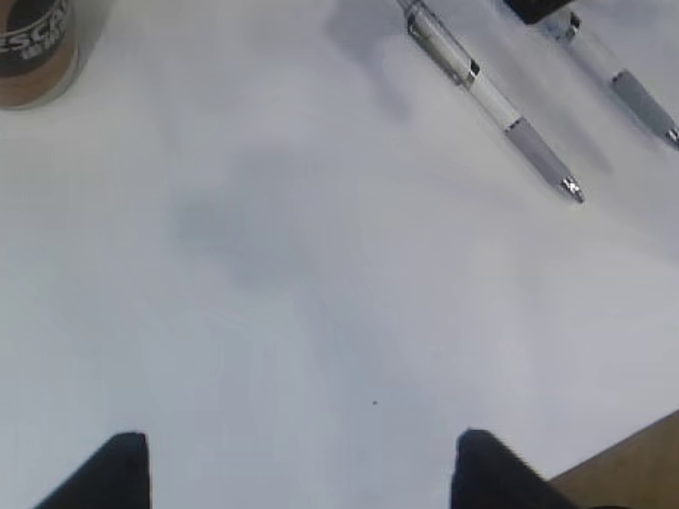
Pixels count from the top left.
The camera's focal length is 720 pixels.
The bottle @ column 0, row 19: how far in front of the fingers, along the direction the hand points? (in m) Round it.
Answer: Roughly 0.18 m.
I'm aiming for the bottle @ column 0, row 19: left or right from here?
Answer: Left, as far as I can tell.
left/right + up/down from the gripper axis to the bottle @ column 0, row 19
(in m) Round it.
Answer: Move the gripper 0.11 m to the left and 0.07 m up.
